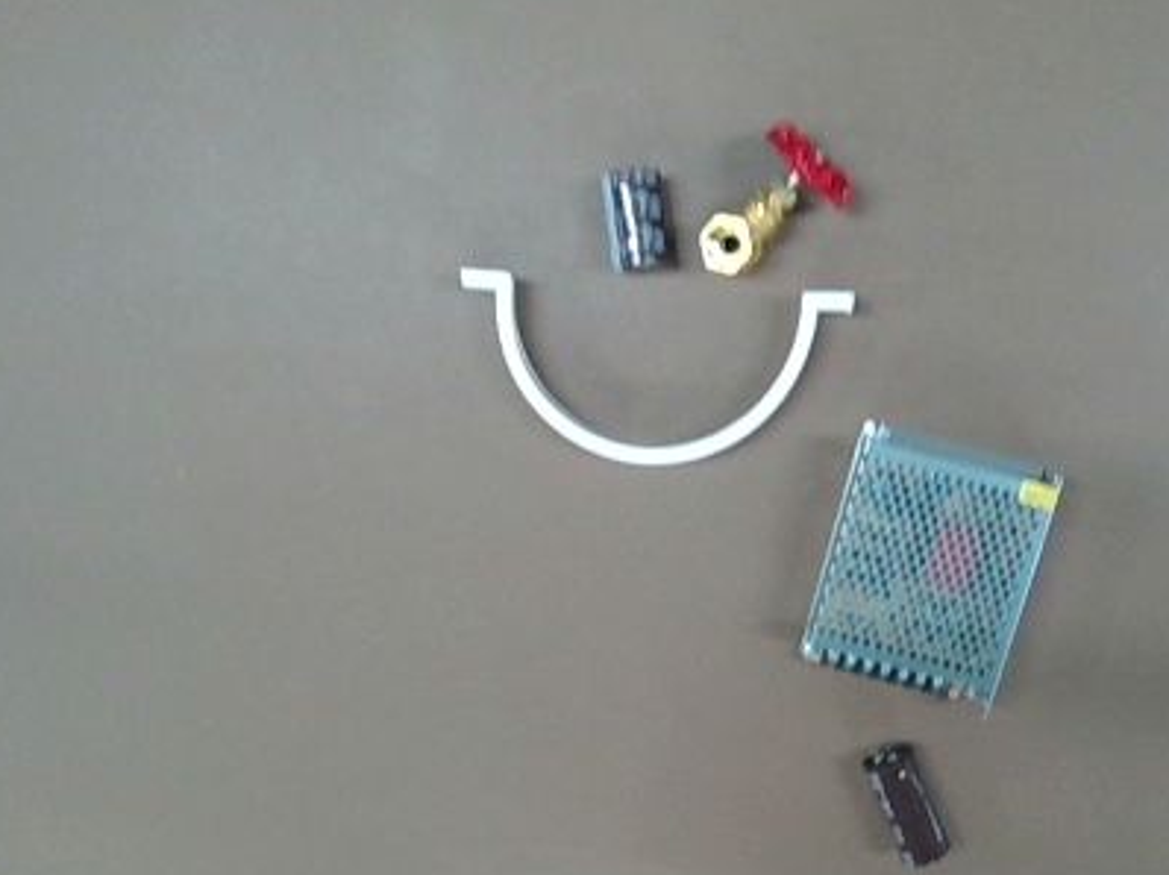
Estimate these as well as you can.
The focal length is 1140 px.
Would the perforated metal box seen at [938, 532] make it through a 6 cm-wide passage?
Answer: No
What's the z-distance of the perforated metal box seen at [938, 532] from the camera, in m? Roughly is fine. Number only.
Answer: 0.58
